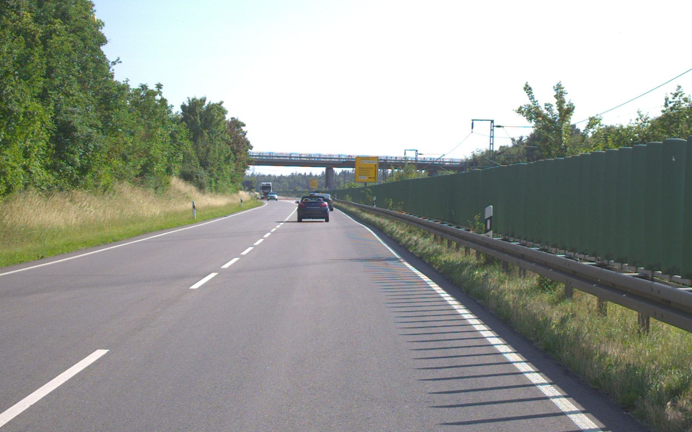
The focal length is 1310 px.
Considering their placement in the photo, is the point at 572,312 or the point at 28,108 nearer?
the point at 572,312

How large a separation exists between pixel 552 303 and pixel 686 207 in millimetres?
5725

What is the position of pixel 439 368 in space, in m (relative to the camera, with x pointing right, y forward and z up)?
(0.81, 11.34, -1.31)

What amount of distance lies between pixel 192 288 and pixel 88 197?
34577mm

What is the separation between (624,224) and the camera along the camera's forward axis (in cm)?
1406

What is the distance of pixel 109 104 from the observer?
193 feet

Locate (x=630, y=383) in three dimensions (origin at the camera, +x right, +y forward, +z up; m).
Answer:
(2.09, 9.69, -1.23)

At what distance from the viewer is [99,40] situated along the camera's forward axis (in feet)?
192

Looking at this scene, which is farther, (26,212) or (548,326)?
(26,212)

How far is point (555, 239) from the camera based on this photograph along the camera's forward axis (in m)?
18.2

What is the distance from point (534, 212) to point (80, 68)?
3528 centimetres

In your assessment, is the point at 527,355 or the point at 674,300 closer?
the point at 674,300

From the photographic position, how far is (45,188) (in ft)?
158

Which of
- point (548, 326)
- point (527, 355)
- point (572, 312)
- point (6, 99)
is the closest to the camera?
point (527, 355)

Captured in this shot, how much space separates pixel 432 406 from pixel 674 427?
178 cm

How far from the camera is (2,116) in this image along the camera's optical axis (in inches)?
1572

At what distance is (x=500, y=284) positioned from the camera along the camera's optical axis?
20069mm

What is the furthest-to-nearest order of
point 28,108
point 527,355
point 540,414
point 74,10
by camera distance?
point 74,10
point 28,108
point 527,355
point 540,414

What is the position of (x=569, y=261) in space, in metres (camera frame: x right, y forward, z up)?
(2.57, 15.13, -0.52)

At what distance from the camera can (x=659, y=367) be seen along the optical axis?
36.0 feet

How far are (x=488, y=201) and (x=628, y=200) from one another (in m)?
12.5

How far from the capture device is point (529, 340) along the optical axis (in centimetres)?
1342

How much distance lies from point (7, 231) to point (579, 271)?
85.3 feet
